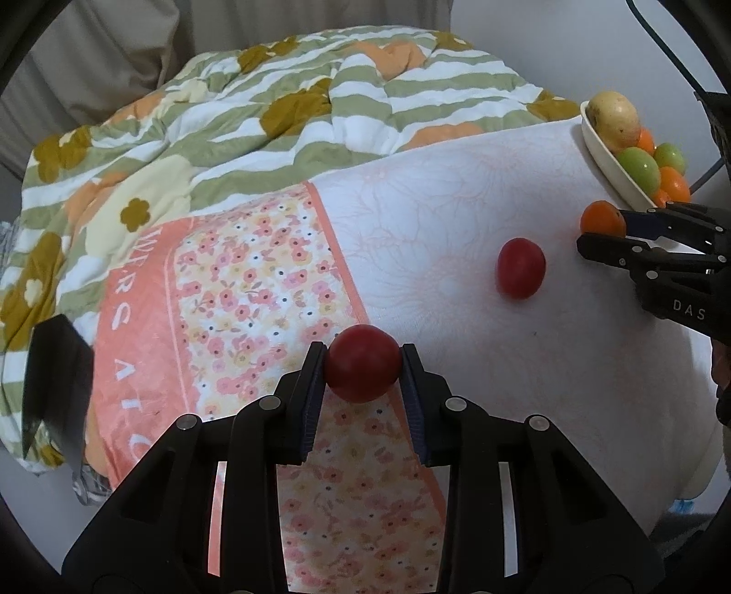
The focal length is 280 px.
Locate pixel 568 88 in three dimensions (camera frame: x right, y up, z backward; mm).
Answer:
(667, 624, -569)

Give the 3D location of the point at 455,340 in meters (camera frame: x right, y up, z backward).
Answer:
(0.048, -0.032, -0.141)

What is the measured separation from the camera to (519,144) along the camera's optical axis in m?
0.209

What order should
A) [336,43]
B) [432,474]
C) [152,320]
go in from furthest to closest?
[336,43], [152,320], [432,474]

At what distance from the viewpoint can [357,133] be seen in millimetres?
415

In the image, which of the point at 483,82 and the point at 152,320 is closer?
the point at 152,320

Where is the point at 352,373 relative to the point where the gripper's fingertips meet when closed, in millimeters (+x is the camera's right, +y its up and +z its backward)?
(-4, 0, 30)

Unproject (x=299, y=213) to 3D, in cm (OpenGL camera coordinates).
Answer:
(-4.1, 4.3, -17.4)

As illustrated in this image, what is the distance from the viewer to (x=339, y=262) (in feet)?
0.524

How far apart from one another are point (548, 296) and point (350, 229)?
0.132 metres

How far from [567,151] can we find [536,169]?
0.234 ft

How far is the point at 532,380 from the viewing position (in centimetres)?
12.9

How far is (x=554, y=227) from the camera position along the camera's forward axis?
169mm

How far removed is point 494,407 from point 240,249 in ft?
0.571

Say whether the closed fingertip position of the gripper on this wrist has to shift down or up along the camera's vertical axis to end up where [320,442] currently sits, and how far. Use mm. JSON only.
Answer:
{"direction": "down", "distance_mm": 45}

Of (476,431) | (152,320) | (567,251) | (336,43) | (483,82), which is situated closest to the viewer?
(476,431)

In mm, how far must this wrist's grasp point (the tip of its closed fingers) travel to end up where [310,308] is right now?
39

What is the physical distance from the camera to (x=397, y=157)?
8.14 inches

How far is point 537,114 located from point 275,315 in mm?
604

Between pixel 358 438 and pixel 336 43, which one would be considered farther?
pixel 336 43

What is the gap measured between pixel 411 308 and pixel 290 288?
67mm

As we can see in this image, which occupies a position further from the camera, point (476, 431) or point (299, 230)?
point (299, 230)

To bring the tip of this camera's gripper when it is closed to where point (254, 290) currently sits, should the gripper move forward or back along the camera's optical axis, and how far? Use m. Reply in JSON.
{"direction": "forward", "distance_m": 0.023}

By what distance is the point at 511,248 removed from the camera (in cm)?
14.0

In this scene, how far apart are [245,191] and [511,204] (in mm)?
388

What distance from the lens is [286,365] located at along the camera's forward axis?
137 millimetres

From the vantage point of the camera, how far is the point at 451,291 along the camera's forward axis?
0.152 metres
